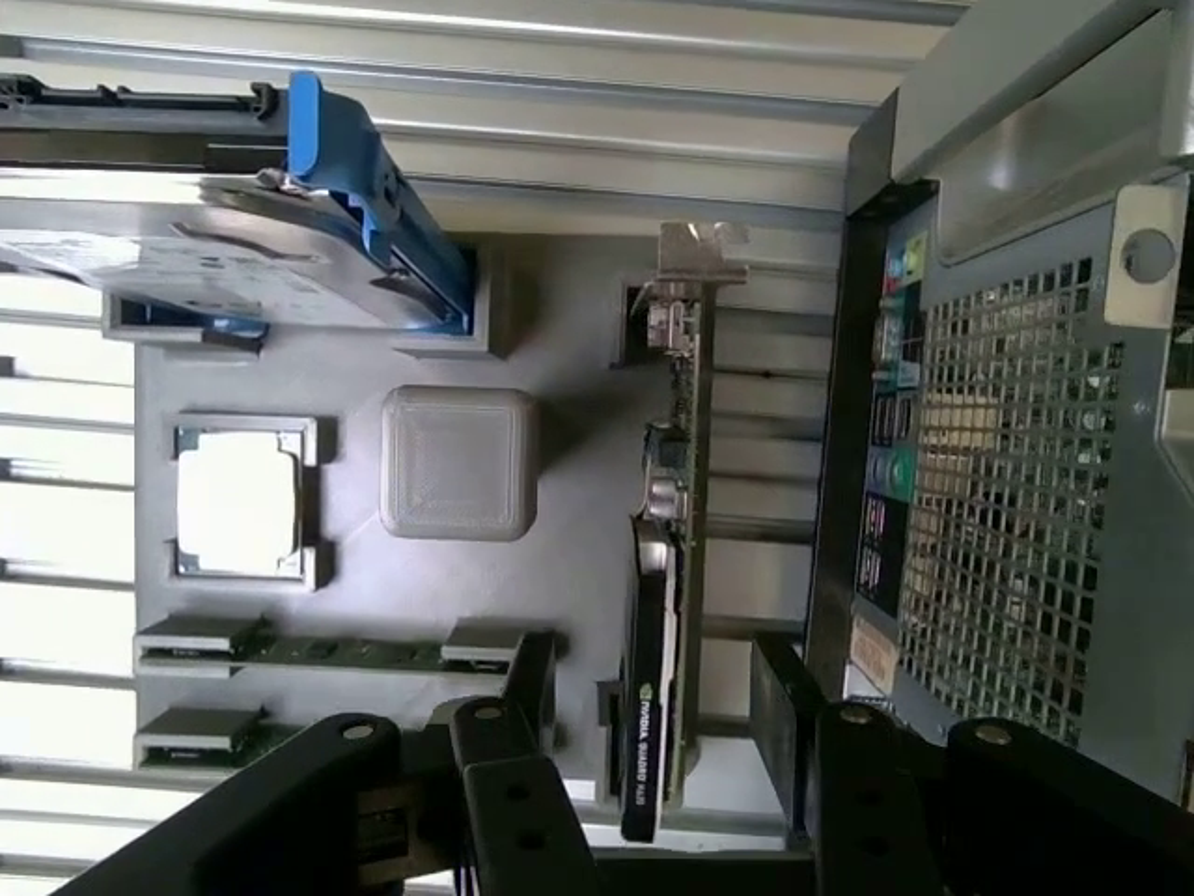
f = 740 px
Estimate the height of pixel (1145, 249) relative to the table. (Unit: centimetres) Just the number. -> 15.4
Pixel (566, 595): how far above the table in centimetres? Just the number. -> 0.0
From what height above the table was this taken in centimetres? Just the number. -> 28.1
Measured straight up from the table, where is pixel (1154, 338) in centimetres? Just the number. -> 15.1
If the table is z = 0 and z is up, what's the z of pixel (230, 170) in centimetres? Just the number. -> 15.8
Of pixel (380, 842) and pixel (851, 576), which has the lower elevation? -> pixel (851, 576)
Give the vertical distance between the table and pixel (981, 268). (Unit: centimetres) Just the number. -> 8.5
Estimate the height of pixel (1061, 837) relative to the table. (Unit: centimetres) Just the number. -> 20.2
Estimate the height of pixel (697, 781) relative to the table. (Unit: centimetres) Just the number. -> 0.0
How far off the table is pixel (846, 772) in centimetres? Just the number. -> 19.6
